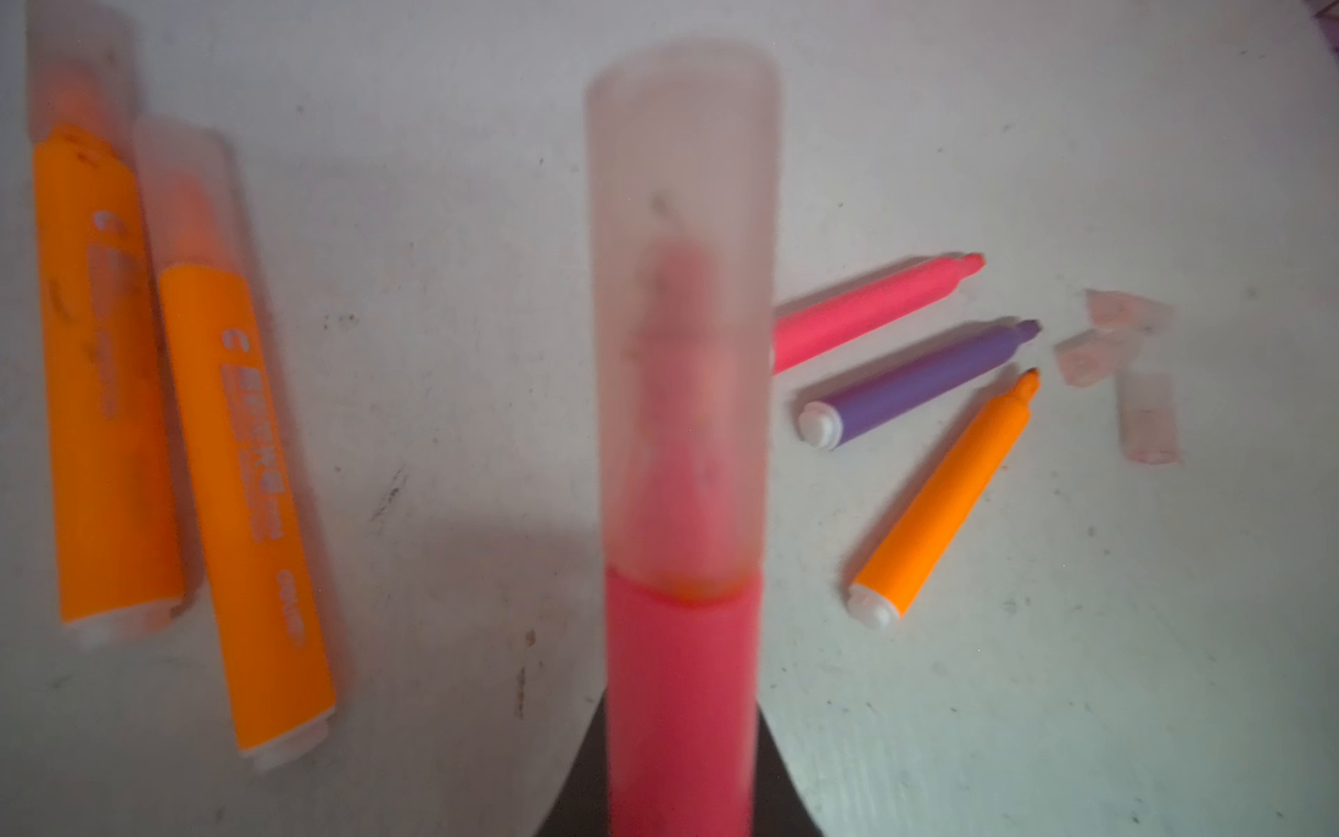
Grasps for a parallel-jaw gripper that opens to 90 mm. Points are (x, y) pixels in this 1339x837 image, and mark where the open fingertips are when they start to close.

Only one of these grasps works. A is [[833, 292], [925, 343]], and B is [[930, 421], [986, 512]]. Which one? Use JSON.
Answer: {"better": "B", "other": "misses"}

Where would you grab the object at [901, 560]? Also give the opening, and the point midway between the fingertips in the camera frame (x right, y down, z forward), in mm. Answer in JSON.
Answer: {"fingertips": [[917, 435], [982, 519]], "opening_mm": 36, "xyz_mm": [96, 22, 164]}

